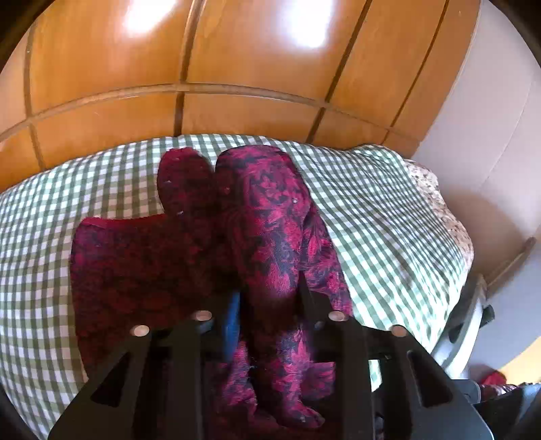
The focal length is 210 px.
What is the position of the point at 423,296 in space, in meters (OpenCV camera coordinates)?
(0.311, 0.138, 0.319)

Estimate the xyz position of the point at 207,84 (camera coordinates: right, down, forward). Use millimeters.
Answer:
(-135, -310, 360)

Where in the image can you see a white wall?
(490,118)

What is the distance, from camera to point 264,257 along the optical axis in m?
0.099

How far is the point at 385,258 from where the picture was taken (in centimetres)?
35.7

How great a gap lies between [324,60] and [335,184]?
1.108 feet

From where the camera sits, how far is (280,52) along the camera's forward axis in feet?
1.156

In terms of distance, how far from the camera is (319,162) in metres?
0.523

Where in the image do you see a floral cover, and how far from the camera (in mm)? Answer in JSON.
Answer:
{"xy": [439, 210], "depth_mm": 639}

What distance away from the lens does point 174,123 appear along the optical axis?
398 millimetres

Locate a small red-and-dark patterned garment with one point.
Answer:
(142, 263)

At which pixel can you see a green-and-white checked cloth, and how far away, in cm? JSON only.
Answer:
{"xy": [371, 203], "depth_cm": 48.1}

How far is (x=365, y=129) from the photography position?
26.12 inches

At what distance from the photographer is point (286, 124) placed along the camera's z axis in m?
0.533

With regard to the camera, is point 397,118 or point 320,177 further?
point 397,118

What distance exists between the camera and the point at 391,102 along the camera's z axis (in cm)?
58.3

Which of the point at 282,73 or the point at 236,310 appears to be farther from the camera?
the point at 282,73

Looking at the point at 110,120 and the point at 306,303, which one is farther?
the point at 110,120

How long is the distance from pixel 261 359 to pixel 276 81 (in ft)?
1.744

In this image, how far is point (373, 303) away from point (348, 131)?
59.6 cm

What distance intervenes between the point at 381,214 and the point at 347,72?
41.1 centimetres
